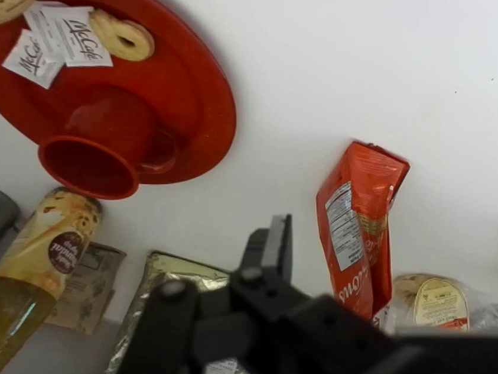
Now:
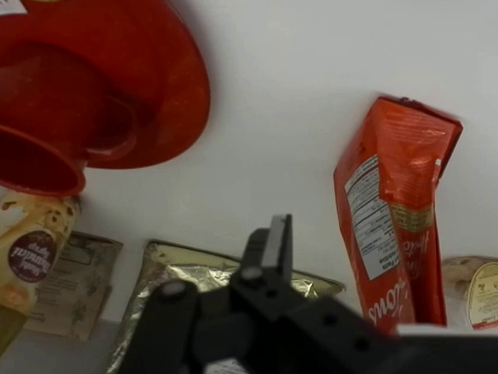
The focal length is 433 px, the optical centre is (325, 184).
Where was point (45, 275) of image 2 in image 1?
[72, 269]
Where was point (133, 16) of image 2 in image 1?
[191, 75]
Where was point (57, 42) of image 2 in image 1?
[128, 88]
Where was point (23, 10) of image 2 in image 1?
[110, 64]
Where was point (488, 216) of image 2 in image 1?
[431, 238]
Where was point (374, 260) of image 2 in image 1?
[345, 256]
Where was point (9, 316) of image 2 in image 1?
[44, 300]
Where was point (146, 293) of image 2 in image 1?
[147, 294]
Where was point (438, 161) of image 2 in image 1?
[391, 187]
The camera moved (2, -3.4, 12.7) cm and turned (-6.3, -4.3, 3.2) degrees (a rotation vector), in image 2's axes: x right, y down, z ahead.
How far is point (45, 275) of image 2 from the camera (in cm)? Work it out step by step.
In image 1: (72, 269)
Lens distortion: small
Without the rotation = (72, 269) rotated by (6.3, 4.3, -3.2) degrees = (121, 230)
Parallax in x = 121 − 45 = 76 px
Pixels from centre = 121 − 325 = -204 px
Depth = (focal length × move right − pixels from centre × move ahead) ÷ parallax = (433 × 2 − (-204) × 12.7) ÷ 76 = (866 − (-2590.8)) ÷ 76 = 3456.8 ÷ 76 = 45.5 cm
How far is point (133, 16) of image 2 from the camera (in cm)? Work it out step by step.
In image 1: (191, 75)
Lens distortion: small
Without the rotation = (191, 75) rotated by (6.3, 4.3, -3.2) degrees = (215, 33)
Parallax in x = 215 − 133 = 82 px
Pixels from centre = 215 − 325 = -110 px
Depth = (focal length × move right − pixels from centre × move ahead) ÷ parallax = (433 × 2 − (-110) × 12.7) ÷ 82 = (866 − (-1397)) ÷ 82 = 2263 ÷ 82 = 27.6 cm
